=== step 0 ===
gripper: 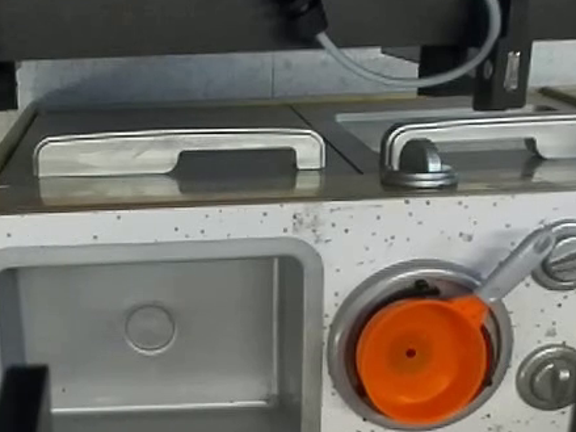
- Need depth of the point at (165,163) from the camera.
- 80.3 cm.
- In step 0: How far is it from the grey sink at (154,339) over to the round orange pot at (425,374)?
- 22.1 cm.
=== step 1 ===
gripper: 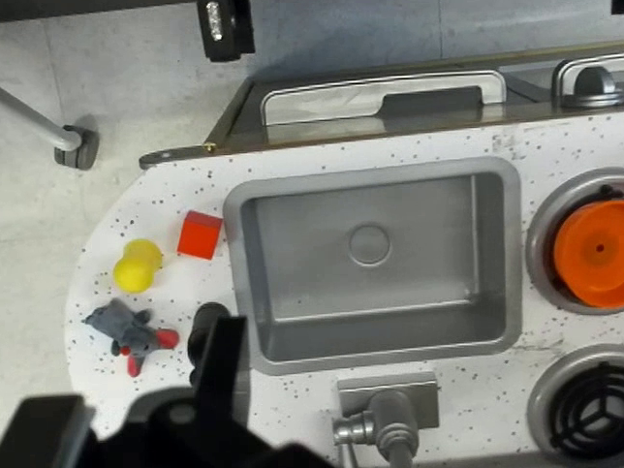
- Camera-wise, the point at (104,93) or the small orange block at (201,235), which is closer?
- The small orange block at (201,235).
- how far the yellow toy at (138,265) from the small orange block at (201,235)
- 7.2 cm.
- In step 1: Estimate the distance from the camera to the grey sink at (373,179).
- 60.6 cm.
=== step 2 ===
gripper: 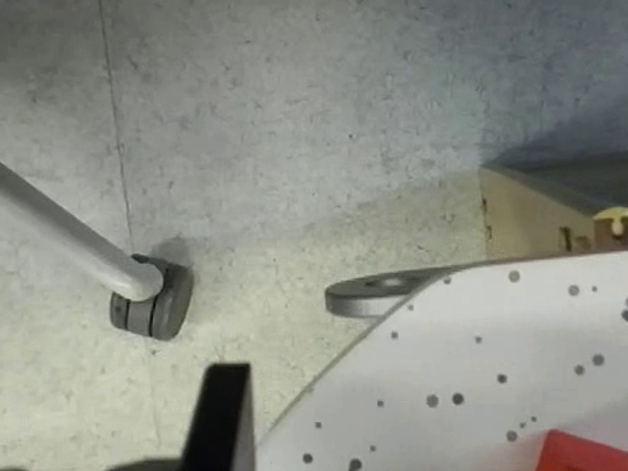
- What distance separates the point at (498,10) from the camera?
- 78.2 cm.
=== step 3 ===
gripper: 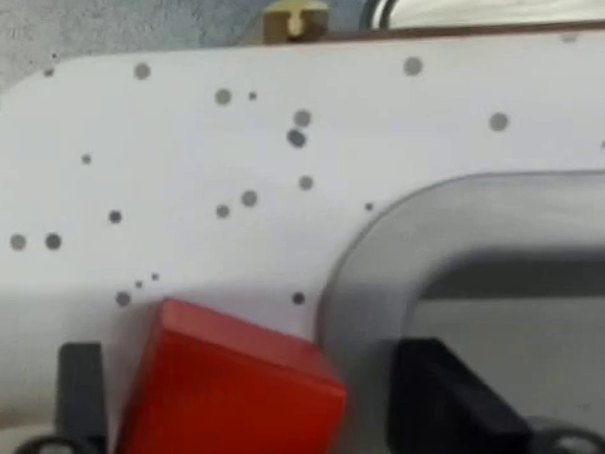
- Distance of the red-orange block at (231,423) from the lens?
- 14.5 cm.
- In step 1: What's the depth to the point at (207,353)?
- 13.3 cm.
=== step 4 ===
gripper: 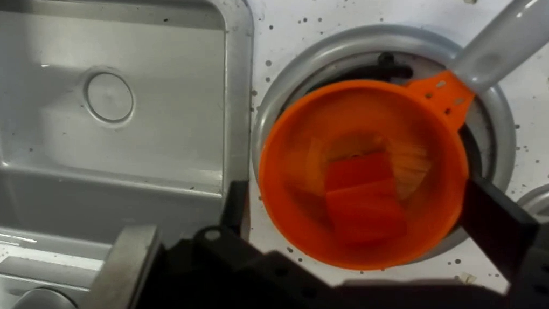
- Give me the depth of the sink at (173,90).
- 29.9 cm.
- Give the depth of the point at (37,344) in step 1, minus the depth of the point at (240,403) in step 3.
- 115.0 cm.
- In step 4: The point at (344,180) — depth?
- 17.9 cm.
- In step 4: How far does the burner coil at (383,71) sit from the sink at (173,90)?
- 16.8 cm.
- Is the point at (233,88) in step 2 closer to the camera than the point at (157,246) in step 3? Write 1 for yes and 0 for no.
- 0
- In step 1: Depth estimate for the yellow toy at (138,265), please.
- 61.2 cm.
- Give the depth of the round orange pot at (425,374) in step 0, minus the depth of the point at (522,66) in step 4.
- 52.0 cm.
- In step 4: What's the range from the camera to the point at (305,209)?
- 19.5 cm.
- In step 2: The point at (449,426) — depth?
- 25.0 cm.
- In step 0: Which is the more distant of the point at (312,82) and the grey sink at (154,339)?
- The point at (312,82).
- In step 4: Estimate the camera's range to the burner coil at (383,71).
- 19.2 cm.
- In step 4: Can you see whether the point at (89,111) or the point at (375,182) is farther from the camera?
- The point at (89,111).
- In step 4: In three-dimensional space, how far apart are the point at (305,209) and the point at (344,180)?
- 2.7 cm.
